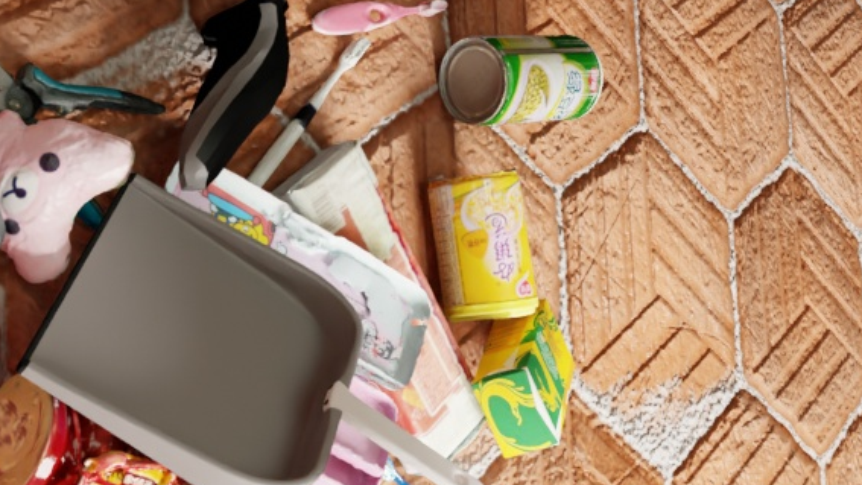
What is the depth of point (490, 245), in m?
0.965
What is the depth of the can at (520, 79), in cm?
106.0
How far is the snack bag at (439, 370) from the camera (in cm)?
94.2
